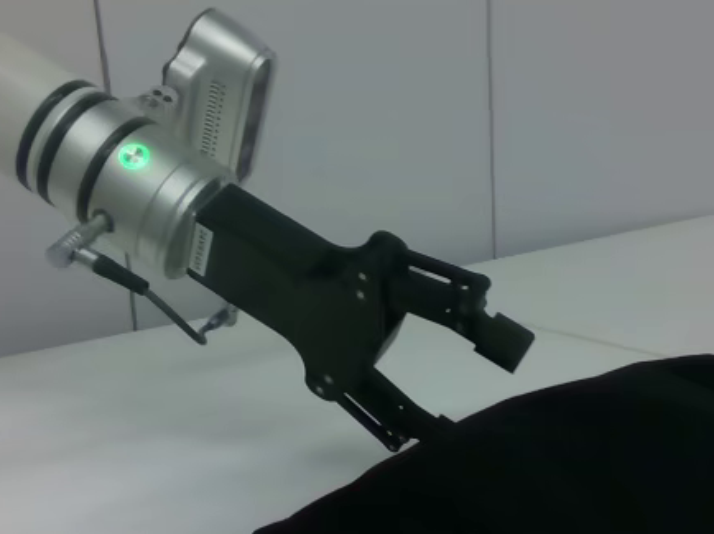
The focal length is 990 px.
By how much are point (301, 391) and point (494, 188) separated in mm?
482

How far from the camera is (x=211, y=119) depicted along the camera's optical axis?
1.720ft

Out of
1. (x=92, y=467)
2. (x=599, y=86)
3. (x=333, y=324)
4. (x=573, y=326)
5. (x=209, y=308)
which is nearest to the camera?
(x=333, y=324)

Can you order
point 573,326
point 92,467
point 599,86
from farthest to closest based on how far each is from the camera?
point 599,86, point 573,326, point 92,467

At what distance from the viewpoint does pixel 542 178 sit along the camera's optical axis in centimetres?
106.9

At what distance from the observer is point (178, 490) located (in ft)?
1.57

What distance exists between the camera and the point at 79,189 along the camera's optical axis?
43.8 centimetres

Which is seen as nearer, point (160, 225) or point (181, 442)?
point (160, 225)

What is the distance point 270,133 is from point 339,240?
12.6 centimetres

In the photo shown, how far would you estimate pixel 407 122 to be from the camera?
979mm

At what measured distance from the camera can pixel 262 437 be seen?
0.55m

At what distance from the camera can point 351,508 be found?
425 mm

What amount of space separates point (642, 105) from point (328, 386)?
78.7 centimetres

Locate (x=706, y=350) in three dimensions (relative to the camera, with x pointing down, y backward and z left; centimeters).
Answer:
(5.4, -64.7, -22.1)

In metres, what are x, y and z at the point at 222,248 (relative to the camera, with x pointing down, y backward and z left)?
(-0.008, -0.431, 0.058)

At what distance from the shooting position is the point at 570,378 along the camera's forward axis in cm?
60.5

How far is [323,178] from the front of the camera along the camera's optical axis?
94.4 cm

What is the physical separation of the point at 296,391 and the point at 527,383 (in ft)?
0.46

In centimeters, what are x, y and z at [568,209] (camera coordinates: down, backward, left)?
(-6.2, -109.3, -22.7)

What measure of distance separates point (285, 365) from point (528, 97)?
48.8 cm

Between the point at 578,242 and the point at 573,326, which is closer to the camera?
the point at 573,326

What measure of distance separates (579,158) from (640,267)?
0.19 m

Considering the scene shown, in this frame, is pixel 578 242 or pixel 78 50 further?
pixel 578 242
